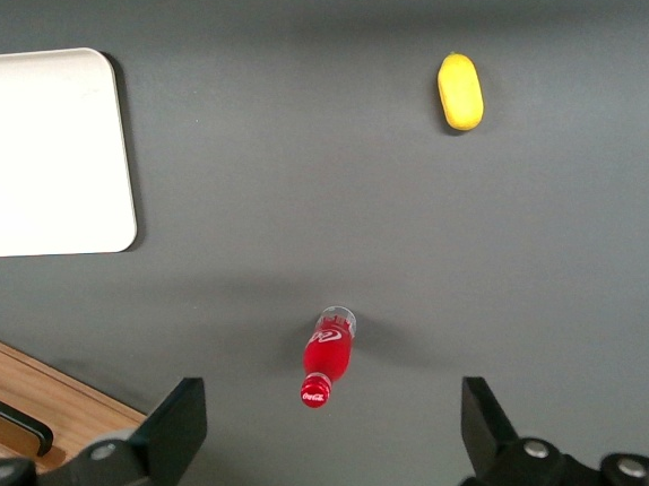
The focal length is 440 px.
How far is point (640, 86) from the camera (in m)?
0.52
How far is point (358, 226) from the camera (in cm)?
57.7
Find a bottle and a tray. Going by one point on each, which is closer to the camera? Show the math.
Bottle: at (327, 357), depth: about 46.5 cm
Tray: at (55, 153), depth: about 58.4 cm
Comparison: 46.5 < 58.4
Answer: bottle
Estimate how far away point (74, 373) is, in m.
0.64
